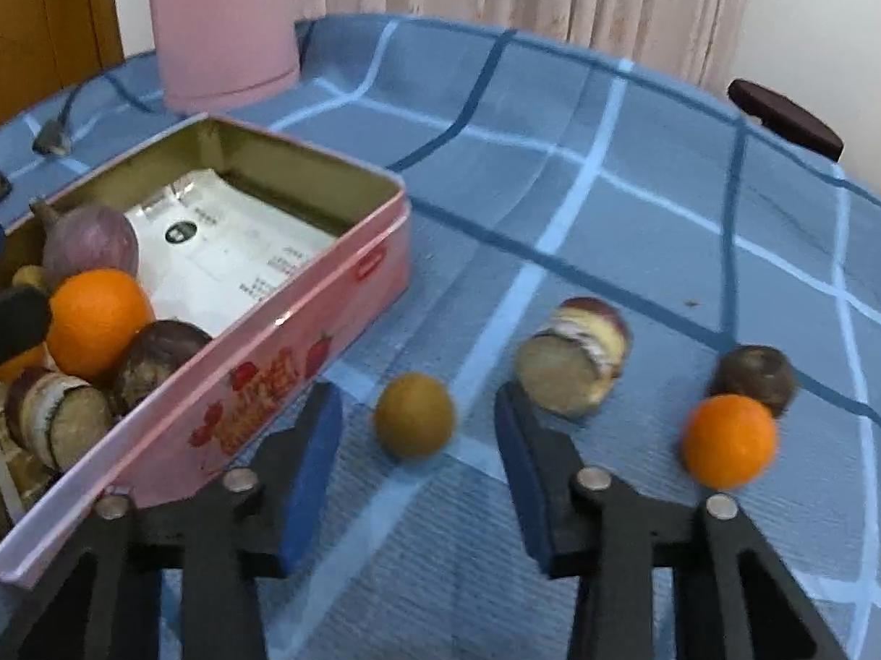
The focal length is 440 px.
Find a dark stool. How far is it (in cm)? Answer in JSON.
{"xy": [763, 104], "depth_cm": 130.0}
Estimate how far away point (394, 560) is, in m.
0.11
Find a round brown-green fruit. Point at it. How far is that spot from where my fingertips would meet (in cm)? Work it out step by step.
Where the fingertips would meet: pixel (418, 407), depth ≈ 12.9 cm
Round brown-green fruit: pixel (414, 417), depth ≈ 12.8 cm
Ahead = object depth - fingertip depth = 12.8 - 12.9 = -0.1 cm
Right of the fingertips ≈ -0.1 cm
Down from the fingertips ≈ 0.3 cm
Straight-line distance = sqrt(ahead^2 + right^2 + down^2) = sqrt((-0.1)^2 + (-0.1)^2 + 0.3^2) = 0.3 cm
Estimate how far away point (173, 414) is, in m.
0.10
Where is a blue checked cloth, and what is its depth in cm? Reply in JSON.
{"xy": [558, 173], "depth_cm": 26.6}
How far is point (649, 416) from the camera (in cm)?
15.0
